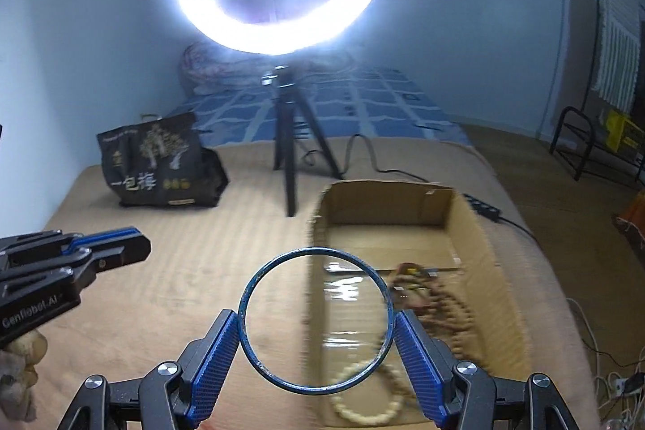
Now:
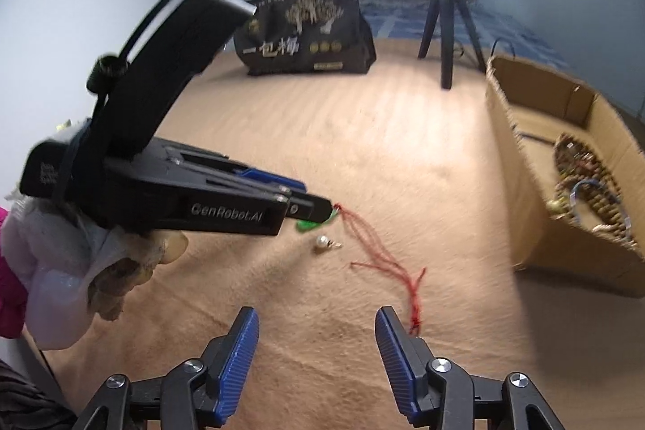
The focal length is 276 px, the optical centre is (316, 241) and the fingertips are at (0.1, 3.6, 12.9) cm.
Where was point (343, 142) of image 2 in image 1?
[182, 313]
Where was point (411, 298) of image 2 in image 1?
out of view
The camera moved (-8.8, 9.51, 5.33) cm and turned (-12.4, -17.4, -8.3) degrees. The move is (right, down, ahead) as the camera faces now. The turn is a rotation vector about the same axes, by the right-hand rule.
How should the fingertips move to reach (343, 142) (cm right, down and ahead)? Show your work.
Match in image 1: (182, 313)
Lens distortion: too large to triangulate
Estimated depth ≈ 25.6 cm
Right of the camera ≈ 2.6 cm
Down from the camera ≈ -9.6 cm
Offset = (right, down, depth) - fingertips = (2.6, -9.6, 25.6) - (0.1, 3.6, 12.9) = (2.5, -13.2, 12.7) cm
Is that point where the fingertips would close? no
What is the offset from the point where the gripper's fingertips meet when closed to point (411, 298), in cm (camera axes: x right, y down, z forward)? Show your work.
Match in image 1: out of view, so can't triangulate
Estimated depth ≈ 15.9 cm
Right of the camera ≈ 5.8 cm
Down from the camera ≈ 3.5 cm
Offset = (right, down, depth) - fingertips = (5.8, 3.5, 15.9) - (0.1, 3.6, 12.9) = (5.7, -0.1, 3.0) cm
Is that point where the fingertips would close? no
